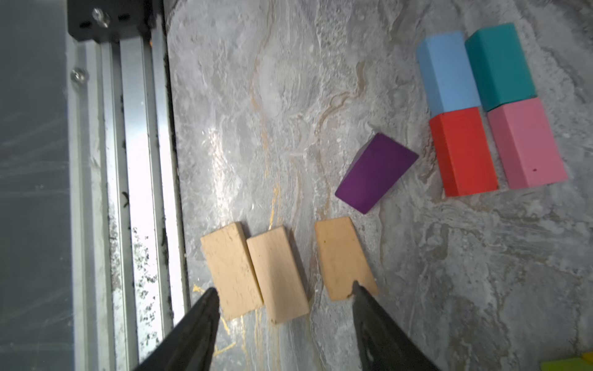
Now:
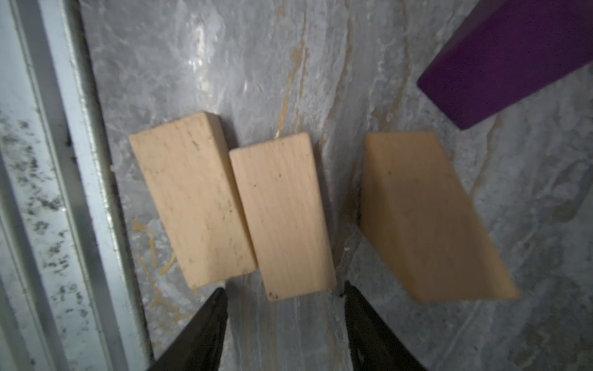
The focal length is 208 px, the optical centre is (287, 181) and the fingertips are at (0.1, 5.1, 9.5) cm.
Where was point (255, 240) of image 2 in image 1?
[261, 286]
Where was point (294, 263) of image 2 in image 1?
[282, 298]
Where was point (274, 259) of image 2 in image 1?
[272, 296]
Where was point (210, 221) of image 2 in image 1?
[237, 277]
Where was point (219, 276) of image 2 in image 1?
[243, 311]
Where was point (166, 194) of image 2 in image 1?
[216, 265]
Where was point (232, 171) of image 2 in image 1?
[248, 249]
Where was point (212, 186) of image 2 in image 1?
[238, 258]
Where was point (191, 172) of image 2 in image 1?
[228, 252]
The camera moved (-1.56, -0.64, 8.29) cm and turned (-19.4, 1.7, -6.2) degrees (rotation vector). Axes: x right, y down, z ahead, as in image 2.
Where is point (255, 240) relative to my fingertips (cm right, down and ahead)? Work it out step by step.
Same point in image 1: (261, 286)
Lens distortion: small, but non-square pixels can throw off triangulation
Depth by eye ≈ 7.8 cm
Right of the camera ≈ -1.2 cm
Down from the camera ≈ 2.0 cm
Offset = (right, down, depth) − fingertips = (-1.2, 2.0, 7.8) − (0.1, 5.1, 9.5) = (-1.3, -3.1, -1.7) cm
Between the fingers? no
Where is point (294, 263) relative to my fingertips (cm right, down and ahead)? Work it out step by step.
Same point in image 1: (282, 298)
Lens distortion: small, but non-square pixels can throw off triangulation
Depth by eye ≈ 7.9 cm
Right of the camera ≈ 0.3 cm
Down from the camera ≈ 2.9 cm
Offset = (right, down, depth) − fingertips = (0.3, 2.9, 7.9) − (0.1, 5.1, 9.5) = (0.2, -2.2, -1.6) cm
Between the fingers? no
